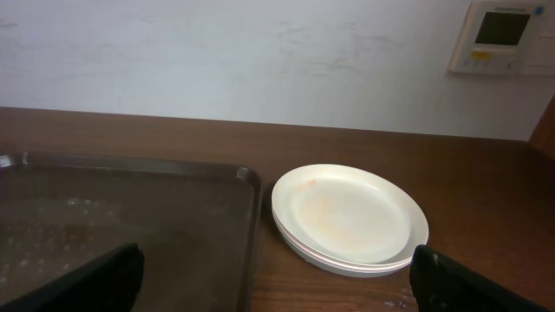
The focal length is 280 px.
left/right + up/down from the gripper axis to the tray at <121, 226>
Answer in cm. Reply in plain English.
The in-plane displacement from the gripper axis to the tray at <121, 226> amounts to 18 centimeters to the left and 14 centimeters down.

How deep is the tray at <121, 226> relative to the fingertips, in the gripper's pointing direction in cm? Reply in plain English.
The forward distance from the fingertips along the tool axis to the tray at <121, 226> is 19 centimeters.

